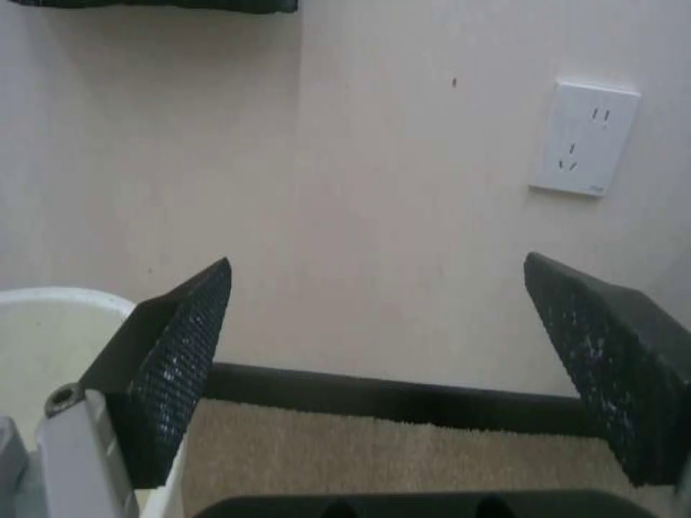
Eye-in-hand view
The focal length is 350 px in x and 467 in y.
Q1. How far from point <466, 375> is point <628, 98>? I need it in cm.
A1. 32.6 cm

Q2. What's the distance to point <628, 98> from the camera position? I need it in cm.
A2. 36.9 cm

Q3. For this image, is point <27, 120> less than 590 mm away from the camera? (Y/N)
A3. Y

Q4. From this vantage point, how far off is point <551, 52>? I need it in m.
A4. 0.357 m

